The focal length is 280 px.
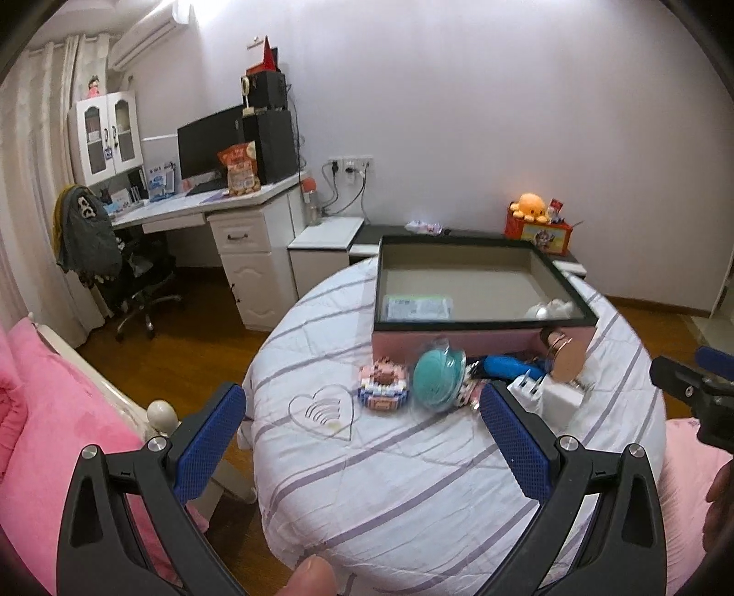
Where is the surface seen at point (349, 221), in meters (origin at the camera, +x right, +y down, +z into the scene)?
(-0.060, -0.437, 1.500)

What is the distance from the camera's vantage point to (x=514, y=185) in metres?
1.248

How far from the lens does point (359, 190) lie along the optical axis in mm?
1453

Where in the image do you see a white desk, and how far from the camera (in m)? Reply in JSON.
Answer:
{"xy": [207, 216], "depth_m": 1.112}

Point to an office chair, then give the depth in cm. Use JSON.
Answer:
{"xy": [138, 284], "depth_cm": 134.6}

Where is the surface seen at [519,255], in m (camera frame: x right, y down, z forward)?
(0.289, -0.085, 0.452)

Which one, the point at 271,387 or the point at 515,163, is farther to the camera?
the point at 515,163

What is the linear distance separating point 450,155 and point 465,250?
105.8 centimetres

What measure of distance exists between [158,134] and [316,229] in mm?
1529

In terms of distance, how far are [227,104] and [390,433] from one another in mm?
1863

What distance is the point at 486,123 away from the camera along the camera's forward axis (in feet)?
3.612

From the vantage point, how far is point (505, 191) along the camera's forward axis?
1.278m

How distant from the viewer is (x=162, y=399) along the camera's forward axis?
1.062 m

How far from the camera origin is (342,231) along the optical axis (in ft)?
4.560

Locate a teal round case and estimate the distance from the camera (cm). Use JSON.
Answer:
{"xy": [438, 378], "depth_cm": 23.1}

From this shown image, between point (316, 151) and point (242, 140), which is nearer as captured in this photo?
point (242, 140)

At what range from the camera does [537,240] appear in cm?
117.0

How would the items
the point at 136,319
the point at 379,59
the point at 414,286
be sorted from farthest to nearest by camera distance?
the point at 136,319 → the point at 379,59 → the point at 414,286

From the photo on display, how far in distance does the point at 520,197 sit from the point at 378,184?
0.747 metres

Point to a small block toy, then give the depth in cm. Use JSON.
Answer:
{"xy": [383, 385], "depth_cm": 25.9}

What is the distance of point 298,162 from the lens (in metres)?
1.398
